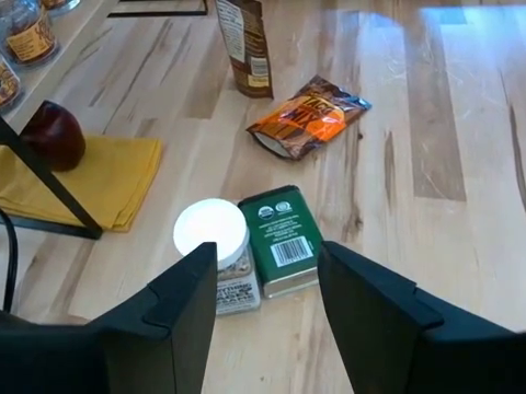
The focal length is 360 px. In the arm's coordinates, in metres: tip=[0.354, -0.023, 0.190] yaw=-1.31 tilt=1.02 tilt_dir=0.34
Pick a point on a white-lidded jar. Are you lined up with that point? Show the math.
White-lidded jar: at (210, 222)
Going straight down, the gripper lands at: (276, 386)
Offset right in the image ≈ -0.031 m
Offset up in the image ≈ 0.071 m
Image right, in the arm's axes = (cos(yaw), sin(yaw)) = (cos(-1.31), sin(-1.31)) = (0.258, -0.966)
Image up, in the arm's axes = (-sin(yaw), cos(yaw)) = (0.966, 0.258)
Move = offset right * image right + offset up * image up = -0.031 * (0.258, -0.966) + 0.071 * (0.966, 0.258) = (0.061, 0.048) m
Target = tip + move = (0.354, -0.023) + (0.061, 0.048) = (0.415, 0.025) m
Length of the move = sqrt(0.061^2 + 0.048^2) = 0.078 m
Lined up (within 0.02 m)? 0.078 >= 0.02, so no
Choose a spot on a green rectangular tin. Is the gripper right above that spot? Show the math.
Green rectangular tin: at (286, 236)
Going straight down, the gripper lands at: (276, 386)
Offset right in the image ≈ 0.018 m
Offset up in the image ≈ 0.102 m
Image right, in the arm's axes = (cos(yaw), sin(yaw)) = (cos(-1.31), sin(-1.31)) = (0.258, -0.966)
Image up, in the arm's axes = (-sin(yaw), cos(yaw)) = (0.966, 0.258)
Move = offset right * image right + offset up * image up = 0.018 * (0.258, -0.966) + 0.102 * (0.966, 0.258) = (0.103, 0.009) m
Target = tip + move = (0.354, -0.023) + (0.103, 0.009) = (0.457, -0.014) m
Length of the move = sqrt(0.103^2 + 0.009^2) = 0.103 m
Lined up (within 0.02 m)? 0.103 >= 0.02, so no
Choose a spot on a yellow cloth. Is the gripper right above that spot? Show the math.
Yellow cloth: at (109, 182)
Going straight down, the gripper lands at: (276, 386)
Offset right in the image ≈ -0.163 m
Offset up in the image ≈ 0.200 m
Image right, in the arm's axes = (cos(yaw), sin(yaw)) = (cos(-1.31), sin(-1.31)) = (0.258, -0.966)
Image up, in the arm's axes = (-sin(yaw), cos(yaw)) = (0.966, 0.258)
Move = offset right * image right + offset up * image up = -0.163 * (0.258, -0.966) + 0.200 * (0.966, 0.258) = (0.151, 0.209) m
Target = tip + move = (0.354, -0.023) + (0.151, 0.209) = (0.505, 0.186) m
Length of the move = sqrt(0.151^2 + 0.209^2) = 0.258 m
Lined up (within 0.02 m)? 0.258 >= 0.02, so no
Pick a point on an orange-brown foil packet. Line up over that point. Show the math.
Orange-brown foil packet: at (316, 115)
Going straight down, the gripper lands at: (276, 386)
Offset right in the image ≈ 0.065 m
Offset up in the image ≈ 0.256 m
Image right, in the arm's axes = (cos(yaw), sin(yaw)) = (cos(-1.31), sin(-1.31)) = (0.258, -0.966)
Image up, in the arm's axes = (-sin(yaw), cos(yaw)) = (0.966, 0.258)
Move = offset right * image right + offset up * image up = 0.065 * (0.258, -0.966) + 0.256 * (0.966, 0.258) = (0.264, 0.003) m
Target = tip + move = (0.354, -0.023) + (0.264, 0.003) = (0.618, -0.020) m
Length of the move = sqrt(0.264^2 + 0.003^2) = 0.264 m
Lined up already (within 0.02 m)? 0.264 >= 0.02, so no
